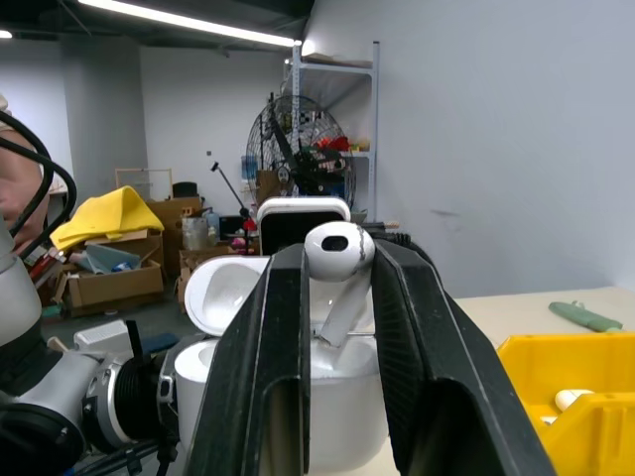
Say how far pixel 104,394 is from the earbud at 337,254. About 245 millimeters, straight-line.
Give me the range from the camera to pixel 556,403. That's 387 millimeters.
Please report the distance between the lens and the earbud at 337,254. Maybe 93 millimeters.
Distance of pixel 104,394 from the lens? About 262 millimeters.
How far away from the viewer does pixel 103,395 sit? 261 millimeters or so.
